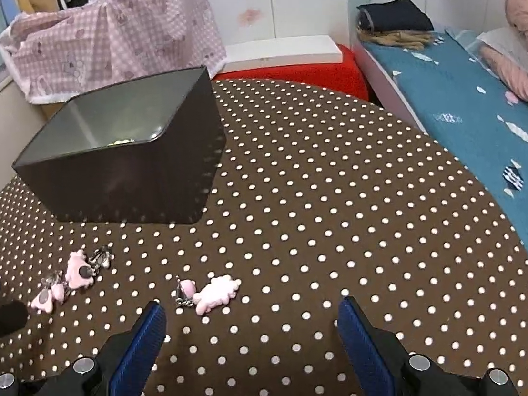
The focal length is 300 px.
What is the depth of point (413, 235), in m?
0.16
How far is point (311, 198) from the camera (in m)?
0.19
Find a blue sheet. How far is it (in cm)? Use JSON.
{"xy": [445, 86], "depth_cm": 74.8}
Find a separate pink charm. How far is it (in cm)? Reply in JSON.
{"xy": [218, 293], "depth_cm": 15.0}
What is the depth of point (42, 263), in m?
0.20
